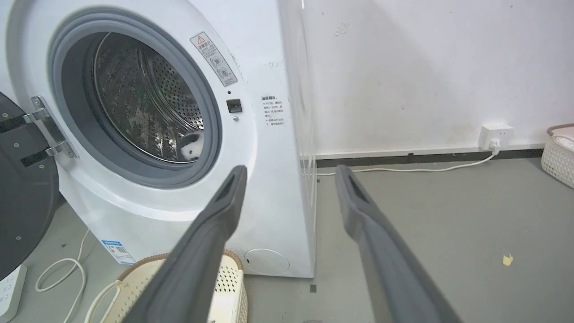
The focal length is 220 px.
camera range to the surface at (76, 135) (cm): 44
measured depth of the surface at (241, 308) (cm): 42
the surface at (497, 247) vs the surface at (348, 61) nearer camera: surface at (497, 247)
